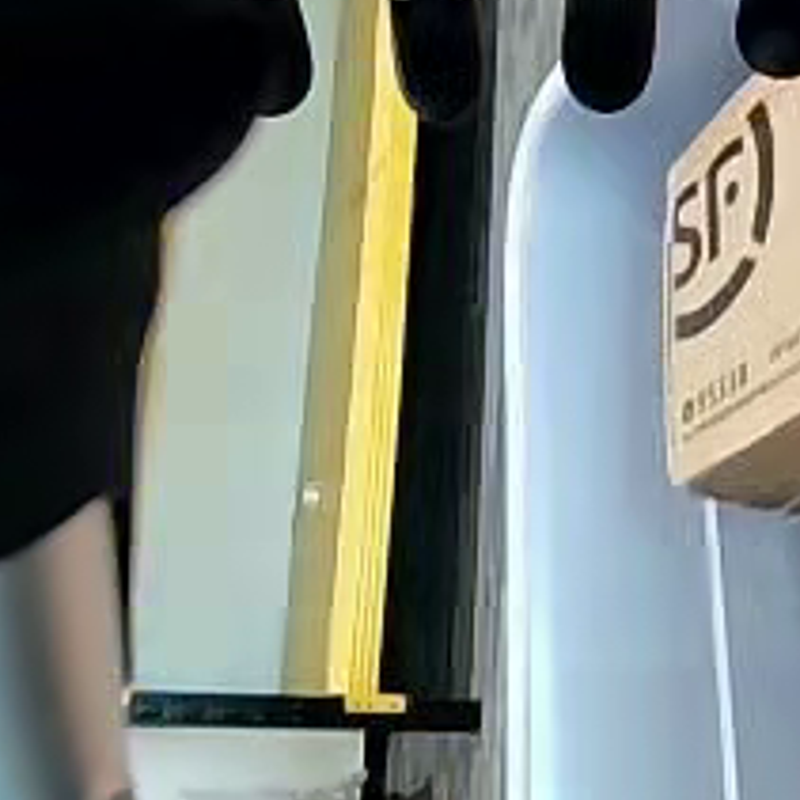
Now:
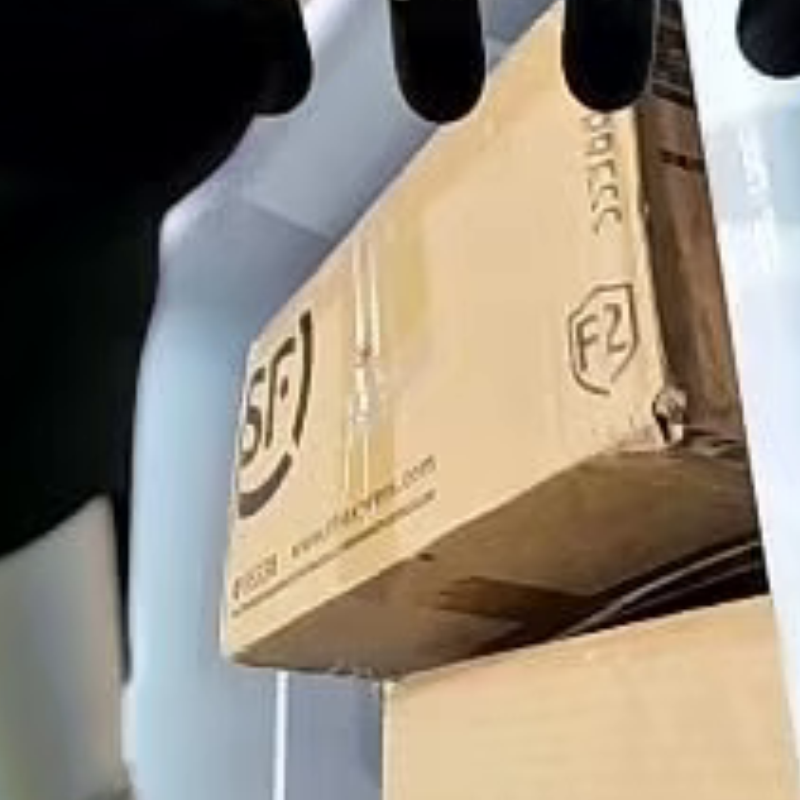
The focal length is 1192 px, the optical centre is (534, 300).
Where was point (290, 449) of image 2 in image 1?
[750, 252]
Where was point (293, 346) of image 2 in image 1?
[740, 147]
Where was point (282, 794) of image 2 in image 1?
[726, 644]
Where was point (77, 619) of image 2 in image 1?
on the gripper
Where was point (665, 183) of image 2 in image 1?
out of view
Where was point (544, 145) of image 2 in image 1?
out of view
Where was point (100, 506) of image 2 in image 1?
on the gripper
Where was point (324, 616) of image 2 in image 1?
out of view
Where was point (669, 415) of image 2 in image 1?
out of view
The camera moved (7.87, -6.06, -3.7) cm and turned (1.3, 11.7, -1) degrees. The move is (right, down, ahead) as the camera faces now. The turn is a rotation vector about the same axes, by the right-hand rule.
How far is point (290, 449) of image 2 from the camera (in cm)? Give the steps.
Match in image 1: (750, 252)
Lens distortion: small
Corrected for the turn = (750, 252) rotated by (-1.3, -11.7, 1) degrees = (505, 281)
Parallax in x = 505 - 290 = 215 px
Pixels from centre = 505 - 534 = -29 px
Depth = (focal length * move right - pixels from centre * move ahead) / parallax = (1192 * 7.87 - (-29) * (-3.7)) / 215 = (9381.04 - 107.3) / 215 = 9273.74 / 215 = 43.1 cm
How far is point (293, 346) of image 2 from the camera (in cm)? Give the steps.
Match in image 1: (740, 147)
Lens distortion: small
Corrected for the turn = (740, 147) rotated by (-1.3, -11.7, 1) degrees = (497, 178)
Parallax in x = 497 - 293 = 204 px
Pixels from centre = 497 - 534 = -37 px
Depth = (focal length * move right - pixels from centre * move ahead) / parallax = (1192 * 7.87 - (-37) * (-3.7)) / 204 = (9381.04 - 136.9) / 204 = 9244.14 / 204 = 45.3 cm
